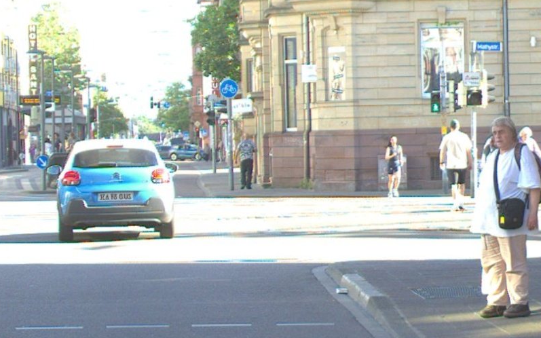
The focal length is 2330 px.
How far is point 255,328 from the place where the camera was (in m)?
18.9

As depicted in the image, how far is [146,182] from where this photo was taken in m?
33.5

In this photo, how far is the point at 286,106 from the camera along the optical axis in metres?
80.0

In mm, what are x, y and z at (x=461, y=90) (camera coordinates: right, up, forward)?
(5182, 2121, 62916)

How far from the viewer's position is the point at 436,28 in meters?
64.8

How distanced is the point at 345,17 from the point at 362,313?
45.5 meters

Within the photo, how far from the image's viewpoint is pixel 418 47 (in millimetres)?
64862

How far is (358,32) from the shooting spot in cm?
6546

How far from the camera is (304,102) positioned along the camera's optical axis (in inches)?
2836

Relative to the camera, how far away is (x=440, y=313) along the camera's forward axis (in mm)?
19625

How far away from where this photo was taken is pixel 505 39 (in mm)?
64661

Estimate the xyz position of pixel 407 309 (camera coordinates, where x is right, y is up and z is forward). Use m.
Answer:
(1.18, -1.20, 19.95)

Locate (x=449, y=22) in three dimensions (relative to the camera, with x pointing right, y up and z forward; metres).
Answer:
(5.01, 4.08, 64.93)
